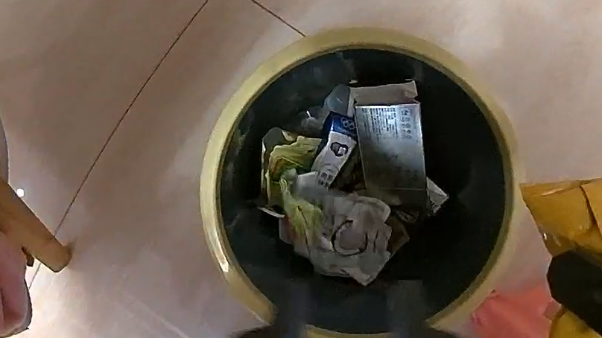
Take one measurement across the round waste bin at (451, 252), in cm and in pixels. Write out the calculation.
Actual size ≈ 24.3 cm
Edge pixels: (214, 129), (504, 242)
Apparent size = sqrt((504 - 214)^2 + (242 - 129)^2) = 311 px
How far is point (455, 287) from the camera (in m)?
0.377
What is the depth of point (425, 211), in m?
0.485
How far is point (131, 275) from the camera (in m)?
0.579
